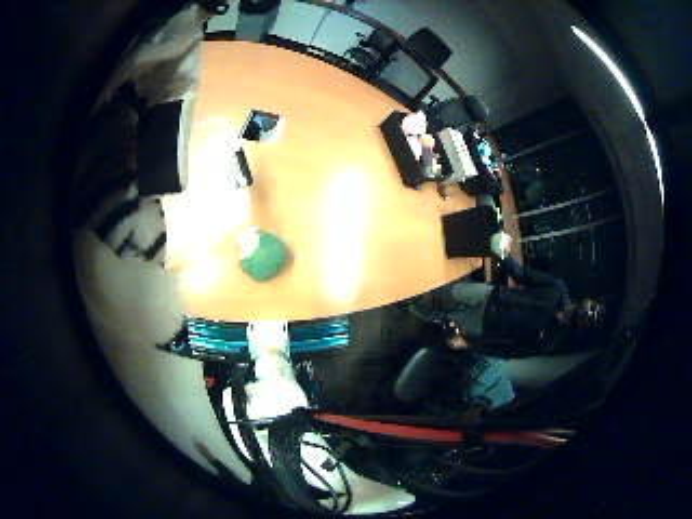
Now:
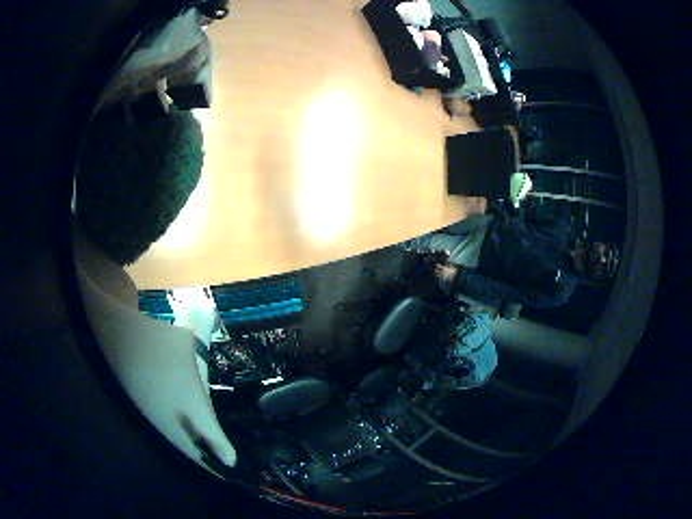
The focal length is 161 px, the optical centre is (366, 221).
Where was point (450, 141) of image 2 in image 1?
[445, 219]
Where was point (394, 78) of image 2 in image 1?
[403, 183]
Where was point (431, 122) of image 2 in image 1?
[430, 205]
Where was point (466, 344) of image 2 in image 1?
[481, 383]
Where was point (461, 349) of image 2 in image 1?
[477, 388]
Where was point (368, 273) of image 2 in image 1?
[385, 330]
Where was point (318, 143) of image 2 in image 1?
[362, 235]
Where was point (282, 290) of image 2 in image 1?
[329, 330]
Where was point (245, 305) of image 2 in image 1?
[303, 339]
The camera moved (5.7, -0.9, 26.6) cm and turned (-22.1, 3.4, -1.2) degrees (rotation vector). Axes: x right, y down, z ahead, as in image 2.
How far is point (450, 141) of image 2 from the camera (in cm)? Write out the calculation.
In image 1: (445, 219)
Lens distortion: too large to triangulate
Estimated depth ≈ 61.7 cm
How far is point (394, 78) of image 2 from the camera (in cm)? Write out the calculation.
In image 1: (403, 183)
Lens distortion: too large to triangulate
Estimated depth ≈ 42.4 cm
